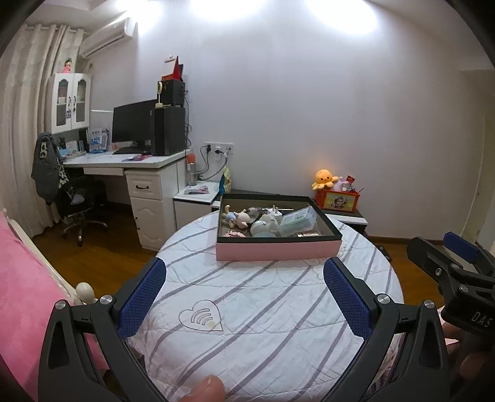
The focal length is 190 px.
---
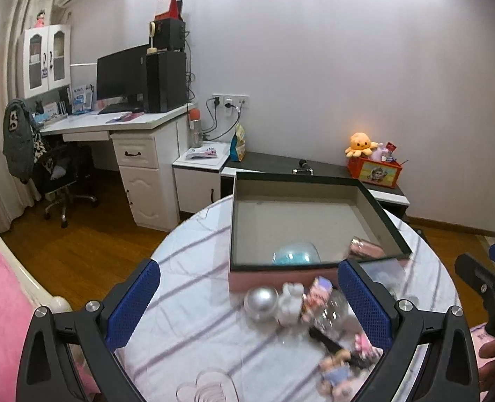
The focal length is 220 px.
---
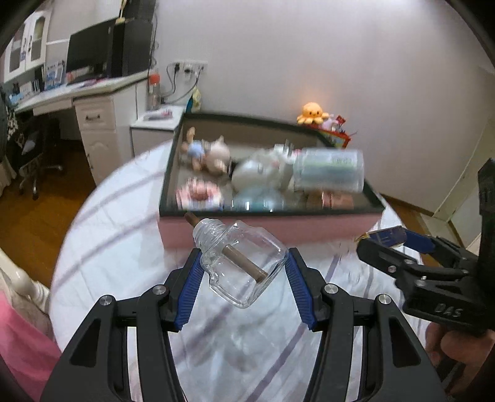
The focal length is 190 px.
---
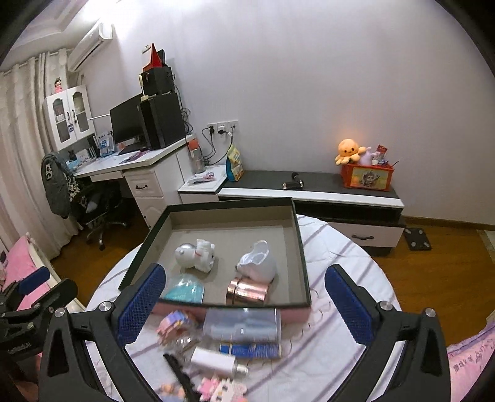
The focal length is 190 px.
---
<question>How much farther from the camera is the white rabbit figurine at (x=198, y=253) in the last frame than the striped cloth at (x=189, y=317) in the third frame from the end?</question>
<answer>0.2 ft</answer>
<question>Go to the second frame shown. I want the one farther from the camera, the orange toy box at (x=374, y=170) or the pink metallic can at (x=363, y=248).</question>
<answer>the orange toy box</answer>
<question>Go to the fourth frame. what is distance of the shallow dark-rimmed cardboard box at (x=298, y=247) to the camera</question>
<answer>about 1.0 ft</answer>
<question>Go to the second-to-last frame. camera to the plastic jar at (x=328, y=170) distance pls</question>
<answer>about 0.7 ft</answer>
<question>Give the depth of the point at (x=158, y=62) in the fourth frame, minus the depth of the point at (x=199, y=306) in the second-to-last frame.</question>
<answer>2.5 ft</answer>
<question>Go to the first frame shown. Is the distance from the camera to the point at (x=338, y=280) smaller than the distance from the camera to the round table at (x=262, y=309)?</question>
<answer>yes</answer>
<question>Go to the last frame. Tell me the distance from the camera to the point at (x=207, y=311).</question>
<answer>about 0.7 ft</answer>
